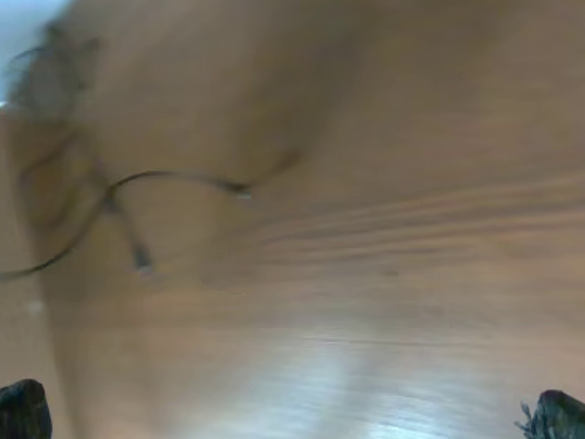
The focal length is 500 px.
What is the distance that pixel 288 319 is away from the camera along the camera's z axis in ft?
1.521

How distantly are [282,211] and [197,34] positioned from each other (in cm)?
20.4

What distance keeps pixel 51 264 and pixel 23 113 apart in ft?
0.944

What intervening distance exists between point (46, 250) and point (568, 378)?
0.919 m

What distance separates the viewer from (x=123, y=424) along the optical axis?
807 millimetres

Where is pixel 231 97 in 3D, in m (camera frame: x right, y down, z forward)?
(-0.058, -0.115, 0.476)

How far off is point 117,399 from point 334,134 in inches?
25.29

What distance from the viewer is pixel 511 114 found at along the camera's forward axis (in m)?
0.289

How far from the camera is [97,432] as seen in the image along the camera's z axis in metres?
0.909

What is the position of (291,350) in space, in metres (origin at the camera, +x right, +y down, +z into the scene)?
(-0.001, 0.123, 0.467)

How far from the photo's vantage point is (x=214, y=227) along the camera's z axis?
0.529m

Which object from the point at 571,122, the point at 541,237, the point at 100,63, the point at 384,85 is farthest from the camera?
the point at 100,63

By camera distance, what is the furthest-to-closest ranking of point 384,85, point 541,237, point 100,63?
point 100,63 → point 384,85 → point 541,237

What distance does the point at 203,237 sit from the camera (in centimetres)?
54.8

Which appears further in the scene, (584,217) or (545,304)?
(545,304)

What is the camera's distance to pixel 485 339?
12.64 inches

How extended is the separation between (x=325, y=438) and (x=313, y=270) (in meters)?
0.158

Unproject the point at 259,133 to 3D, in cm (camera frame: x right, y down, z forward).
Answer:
(-3.0, -7.8, 45.4)

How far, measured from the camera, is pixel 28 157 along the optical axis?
955 mm

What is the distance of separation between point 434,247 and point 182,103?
12.84 inches

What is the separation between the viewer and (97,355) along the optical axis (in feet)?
2.774

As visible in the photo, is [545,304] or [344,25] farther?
[344,25]
